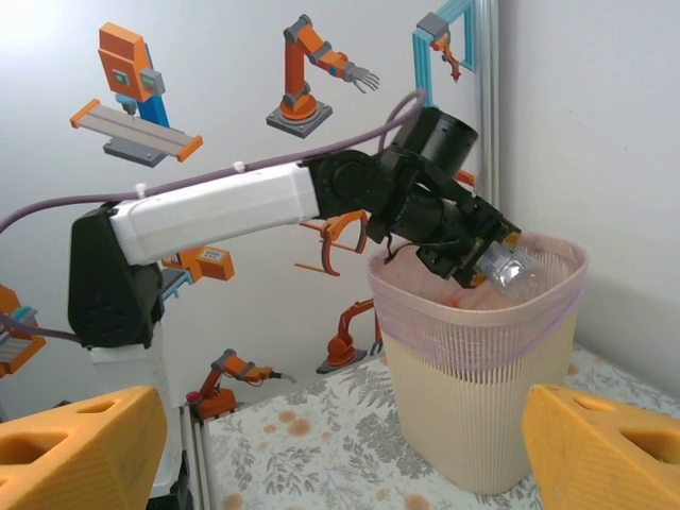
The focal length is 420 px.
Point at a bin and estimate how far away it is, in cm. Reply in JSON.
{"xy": [465, 363], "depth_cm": 47.4}
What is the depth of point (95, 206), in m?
0.67
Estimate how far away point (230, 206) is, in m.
0.38
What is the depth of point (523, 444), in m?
0.54
